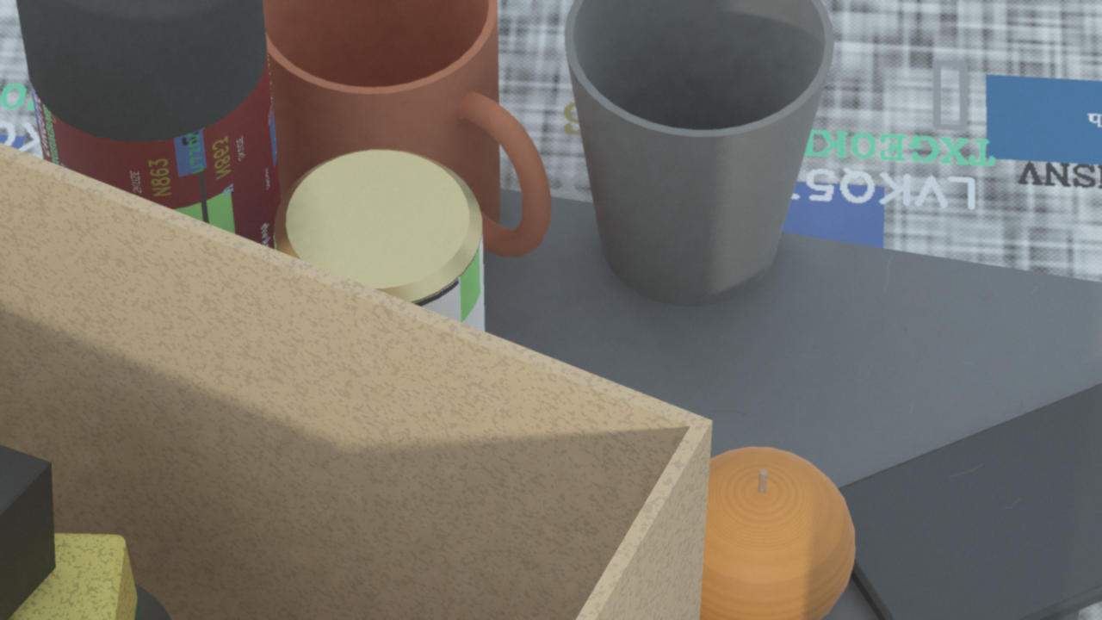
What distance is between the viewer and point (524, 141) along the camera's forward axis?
1.117 m

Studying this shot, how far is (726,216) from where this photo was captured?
1136 mm

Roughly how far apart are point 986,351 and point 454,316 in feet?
0.723

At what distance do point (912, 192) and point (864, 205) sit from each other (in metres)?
0.019

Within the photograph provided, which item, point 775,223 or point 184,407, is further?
point 775,223

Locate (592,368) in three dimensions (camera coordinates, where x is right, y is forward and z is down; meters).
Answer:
(0.015, 1.165, 0.021)

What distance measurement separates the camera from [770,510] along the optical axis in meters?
1.054

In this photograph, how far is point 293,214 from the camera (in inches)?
41.27

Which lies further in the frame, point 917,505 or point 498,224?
point 498,224

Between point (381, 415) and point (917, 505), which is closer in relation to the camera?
point (381, 415)

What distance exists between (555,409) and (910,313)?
0.314 meters

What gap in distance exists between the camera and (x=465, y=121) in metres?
1.134

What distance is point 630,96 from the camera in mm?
1184

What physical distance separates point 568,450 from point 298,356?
8.5 cm

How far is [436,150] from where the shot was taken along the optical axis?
44.61 inches

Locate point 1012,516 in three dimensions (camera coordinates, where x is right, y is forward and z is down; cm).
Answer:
(15.5, 111.5, 6.9)

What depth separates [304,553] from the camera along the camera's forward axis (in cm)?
101.3
